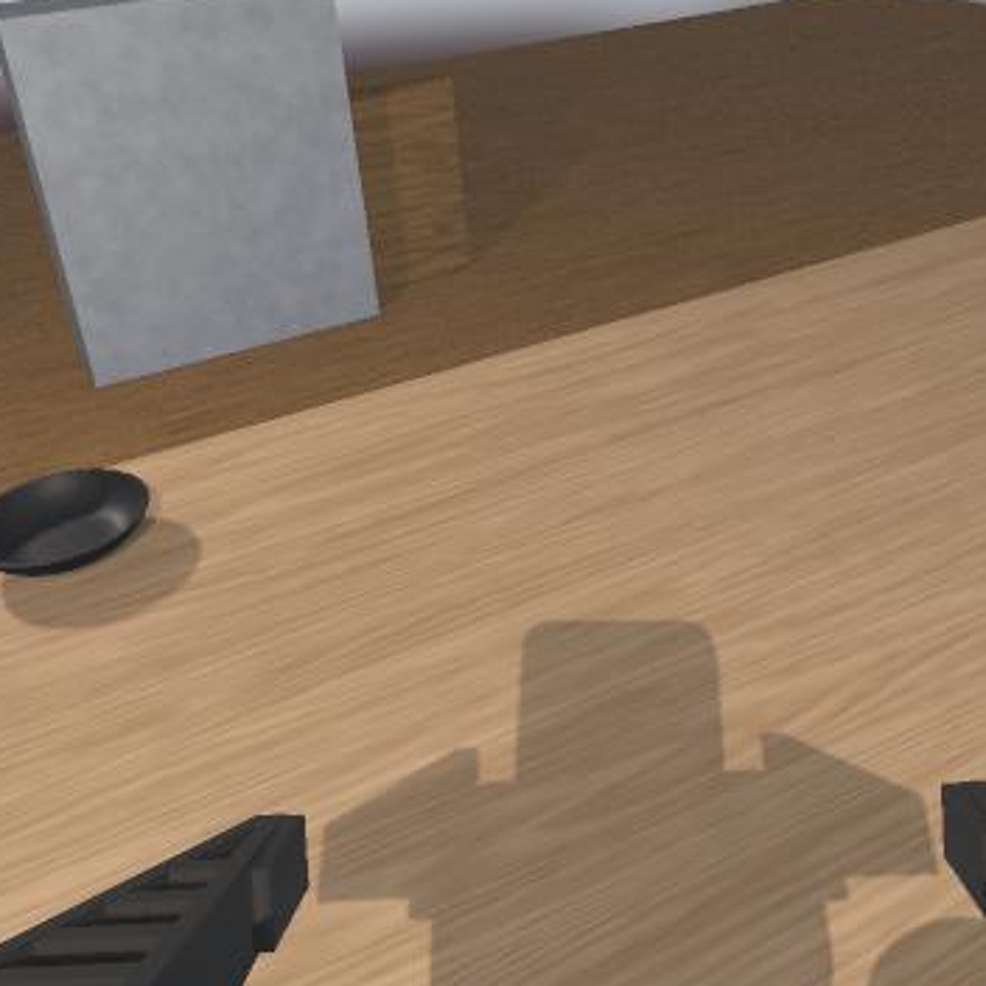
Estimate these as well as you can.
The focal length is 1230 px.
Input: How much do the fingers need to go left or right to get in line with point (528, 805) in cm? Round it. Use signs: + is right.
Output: -3
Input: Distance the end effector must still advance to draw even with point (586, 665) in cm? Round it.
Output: 39
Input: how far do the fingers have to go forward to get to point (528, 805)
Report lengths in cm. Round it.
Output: 32
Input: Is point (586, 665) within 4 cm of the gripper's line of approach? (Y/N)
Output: N.
